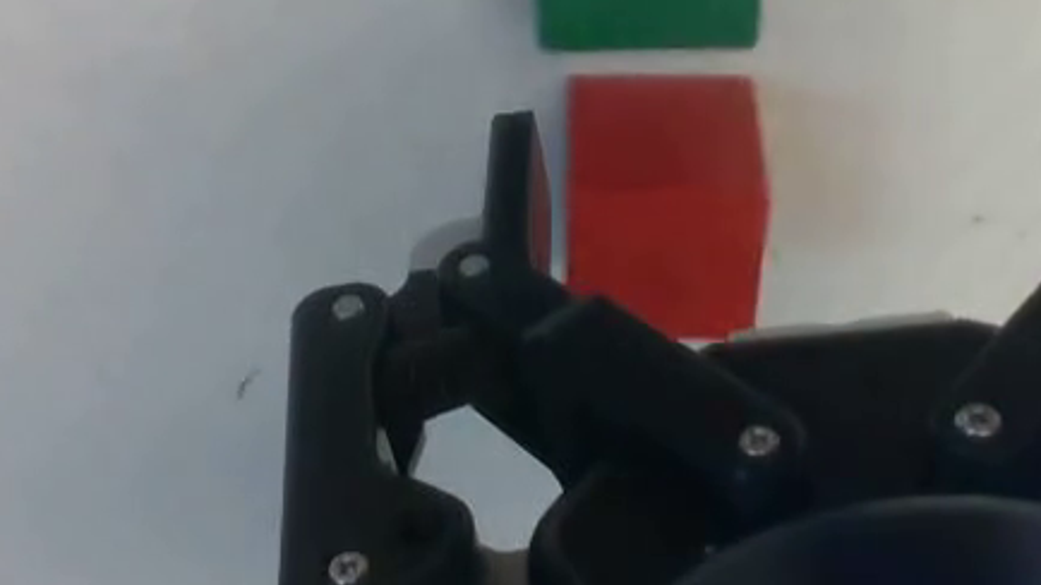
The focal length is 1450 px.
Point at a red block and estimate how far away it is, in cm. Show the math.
Location: (663, 197)
Endpoints: (567, 207), (768, 207)
Span in the image = 768 − 567 = 201 px
Actual span ≈ 4.8 cm
Distance = focal length × actual span / span in the image = 1450 × 4.8 / 201 = 34.6 cm
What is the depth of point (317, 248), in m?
0.417
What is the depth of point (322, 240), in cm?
41.6
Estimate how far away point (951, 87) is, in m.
0.384
